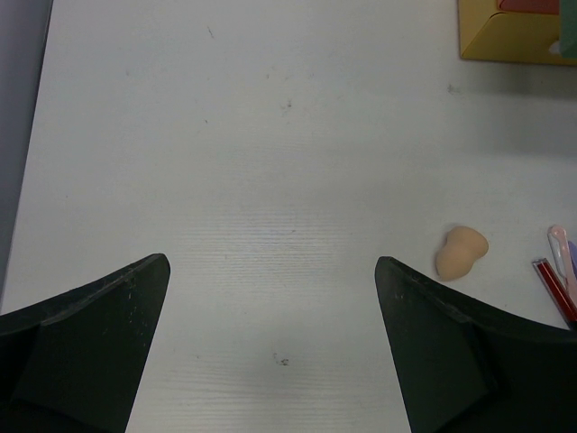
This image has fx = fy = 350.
Prompt: Say the depth of the point at <352, 290>. Answer in cm.
Response: The depth of the point at <352, 290> is 35.5 centimetres.

Prompt: Along the viewing direction, how far away is the point at <334, 249> (cm)?
Response: In this image, the depth of the point at <334, 249> is roughly 36.3 centimetres.

Prompt: Along the viewing direction, how far away is the point at <274, 273> (cm)?
Response: The depth of the point at <274, 273> is 35.7 centimetres.

Prompt: Is the point at <282, 165> out past 64 centimetres from the camera?
Response: No.

Prompt: Say the depth of the point at <315, 153>. Answer in cm.
Response: The camera is separated from the point at <315, 153> by 38.4 centimetres.

